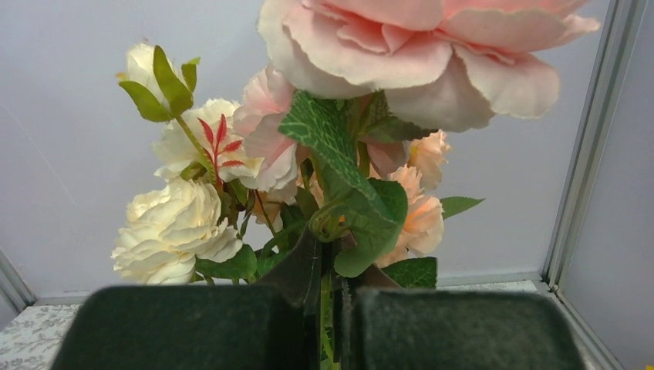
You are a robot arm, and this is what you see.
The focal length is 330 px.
Guess how far the surface at (481, 187) is from the lens.
A: 42.6 centimetres
B: 62.8 centimetres
B: 62.8 centimetres
need distance the surface at (612, 142) to the surface at (371, 260)
A: 62.4 centimetres
B: 123.9 centimetres
A: 62.4 centimetres
In three-dimensional space, how far apart are the surface at (145, 225) and the surface at (481, 187)?
A: 31.9 centimetres
B: 16.9 centimetres
C: 113.6 centimetres
D: 60.2 centimetres
D: 60.2 centimetres
Which is nearer to the camera, would you say: the surface at (371, 260) or the surface at (612, 142)?
A: the surface at (371, 260)
B: the surface at (612, 142)
A: the surface at (371, 260)
What's the straight distance from the surface at (152, 236) over to the surface at (536, 196)?
A: 67.6 centimetres
B: 31.5 centimetres
A: 67.6 centimetres
Of the surface at (536, 196) and the surface at (145, 225), which one is farther from the camera?
A: the surface at (536, 196)
B: the surface at (145, 225)
A: the surface at (536, 196)
